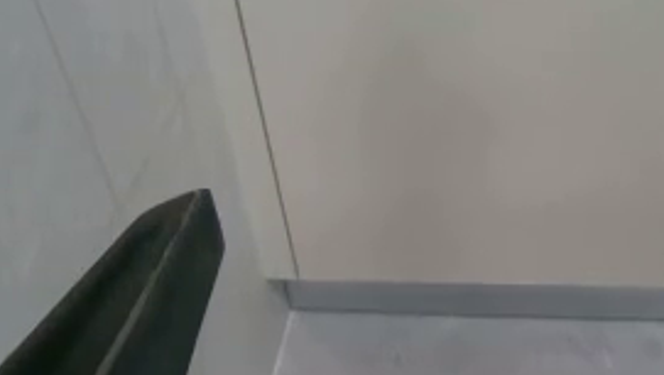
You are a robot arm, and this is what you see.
[request] How far from the camera would you say the point at [280, 319] is?
(a) 50.1 centimeters
(b) 92.9 centimeters
[reply] (b)
[request] Now find how far the point at [307, 94] is from the point at [248, 116].
(a) 20.1 centimeters
(b) 11.2 centimeters
(c) 6.3 centimeters
(d) 3.5 centimeters
[reply] (c)
[request] Which is closer: the point at [518, 261], the point at [657, 60]?
(a) the point at [657, 60]
(b) the point at [518, 261]
[reply] (a)
[request] Tell me how far into the scene the point at [248, 116] sits, measured from the camera.
(a) 162.4 centimeters
(b) 751.9 centimeters
(c) 75.5 centimeters
(d) 349.4 centimeters
[reply] (c)
[request] Between the point at [307, 94] and the point at [256, 329], which is at greater depth?
(a) the point at [307, 94]
(b) the point at [256, 329]
[reply] (b)
[request] Depth estimate for the point at [354, 13], please.
(a) 67.2 centimeters
(b) 201.6 centimeters
(c) 349.1 centimeters
(d) 116.4 centimeters
[reply] (a)
[request] Distance from the point at [280, 319] to the point at [518, 261]?
(a) 13.4 centimeters
(b) 28.7 centimeters
[reply] (b)
